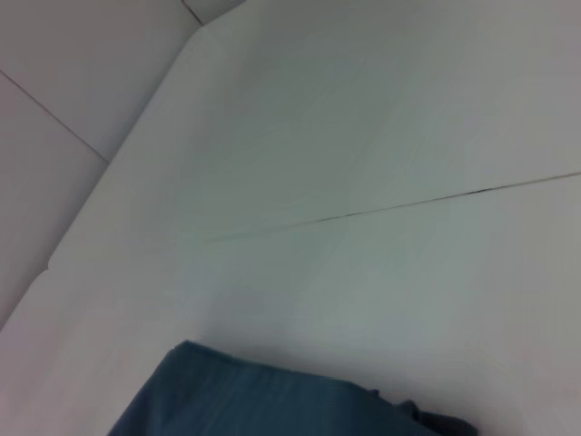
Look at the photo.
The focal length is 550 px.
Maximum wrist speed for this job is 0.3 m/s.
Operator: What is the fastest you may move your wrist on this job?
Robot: 0.3 m/s
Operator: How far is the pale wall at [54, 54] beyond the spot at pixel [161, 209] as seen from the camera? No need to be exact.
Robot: about 21 centimetres
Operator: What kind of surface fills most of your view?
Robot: A plain, pale surface with a thin dark line running across part of it.
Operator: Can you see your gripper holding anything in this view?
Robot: No, nothing visibly held
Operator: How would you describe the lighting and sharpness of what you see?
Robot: Dim, soft and slightly blurry
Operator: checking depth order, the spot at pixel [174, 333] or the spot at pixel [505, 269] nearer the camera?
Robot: the spot at pixel [505, 269]
